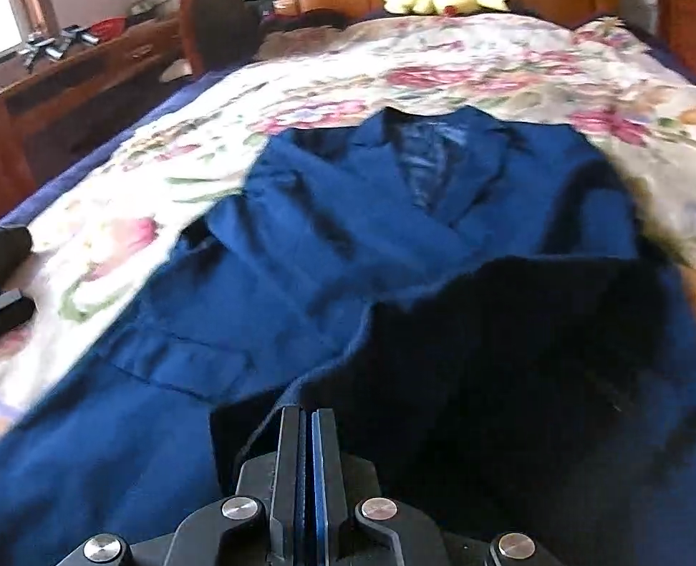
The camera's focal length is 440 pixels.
The depth of the surface at (407, 339) is 0.170 meters.
The depth of the surface at (116, 509) is 0.182 meters.
The depth of the surface at (72, 407) is 0.242 meters.
The depth of the surface at (565, 285) is 0.213 meters.
The depth of the surface at (23, 275) is 0.452 meters.
